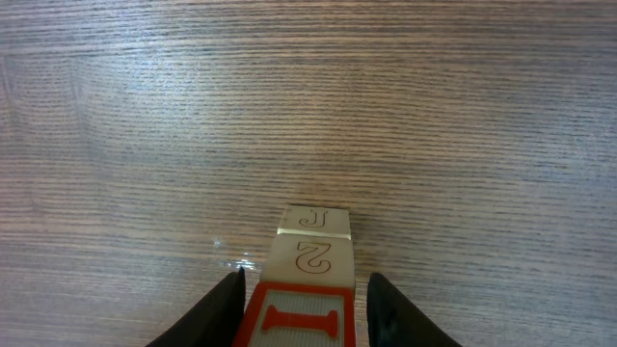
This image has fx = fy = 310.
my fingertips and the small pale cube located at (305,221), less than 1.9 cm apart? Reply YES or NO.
NO.
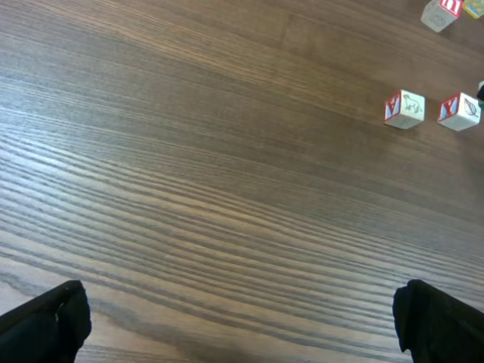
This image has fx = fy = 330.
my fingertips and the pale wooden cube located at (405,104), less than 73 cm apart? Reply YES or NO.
YES.
